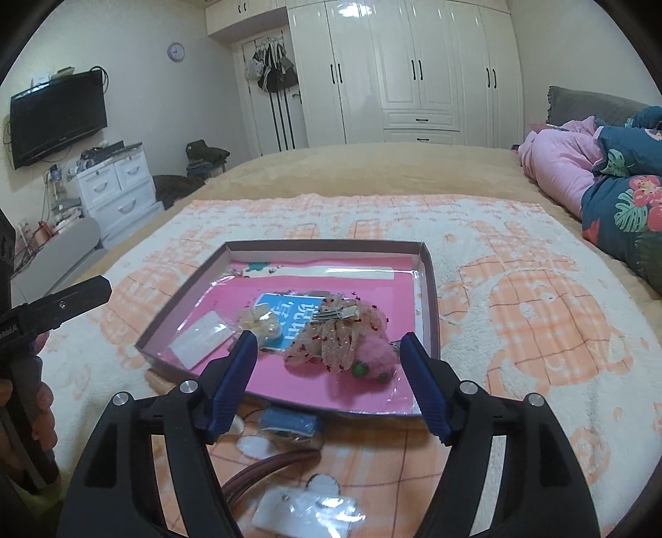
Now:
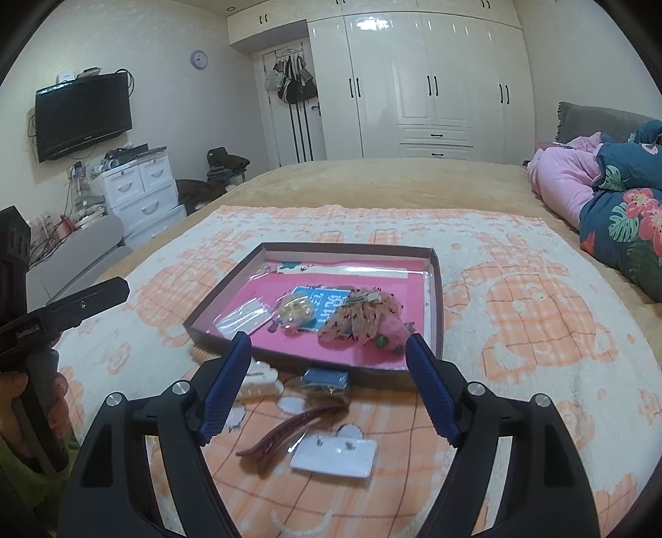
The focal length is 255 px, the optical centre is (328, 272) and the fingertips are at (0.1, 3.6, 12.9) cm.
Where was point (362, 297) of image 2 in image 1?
[335, 313]
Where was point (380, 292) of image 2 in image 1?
[358, 305]
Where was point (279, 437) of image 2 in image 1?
[243, 483]
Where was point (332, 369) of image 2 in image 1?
[297, 411]
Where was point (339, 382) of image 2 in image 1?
[305, 428]
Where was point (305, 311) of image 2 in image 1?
[269, 328]
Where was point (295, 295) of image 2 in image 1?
[255, 308]
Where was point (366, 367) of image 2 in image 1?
[340, 410]
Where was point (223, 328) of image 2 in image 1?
[178, 349]
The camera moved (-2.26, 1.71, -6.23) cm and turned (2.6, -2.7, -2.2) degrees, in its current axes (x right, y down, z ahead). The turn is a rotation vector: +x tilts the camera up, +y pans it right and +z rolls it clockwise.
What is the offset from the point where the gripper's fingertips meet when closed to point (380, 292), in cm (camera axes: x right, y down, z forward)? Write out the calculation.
Same point in image 1: (358, 305)
Lens distortion: small
Corrected for the turn = (358, 305) rotated by (-2.6, 2.7, 2.2) degrees = (369, 318)
Shift in y = 318 - 292 = 26 px
Pixels from centre = 318 - 272 = 46 px
Depth = (focal length · move down - pixels from centre · move ahead) / shift = (255 · 1.71 - 46 · (-6.23)) / 26 = (436.05 - (-286.58)) / 26 = 722.63 / 26 = 27.8 cm
Right of the camera ≈ 5.8 cm
Down from the camera ≈ 2.3 cm
Offset = (right, down, depth) - fingertips = (5.8, 2.3, 27.8) - (0.1, 3.6, 12.9) = (5.7, -1.3, 14.9) cm
Would closing now pinch that exact spot? no
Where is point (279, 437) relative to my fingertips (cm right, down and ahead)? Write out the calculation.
Same point in image 1: (243, 483)
Lens distortion: too large to triangulate
Estimated depth ≈ 17.8 cm
Right of the camera ≈ -4.2 cm
Down from the camera ≈ 13.8 cm
Offset = (right, down, depth) - fingertips = (-4.2, 13.8, 17.8) - (0.1, 3.6, 12.9) = (-4.3, 10.2, 4.9) cm
Would closing now pinch that exact spot? no
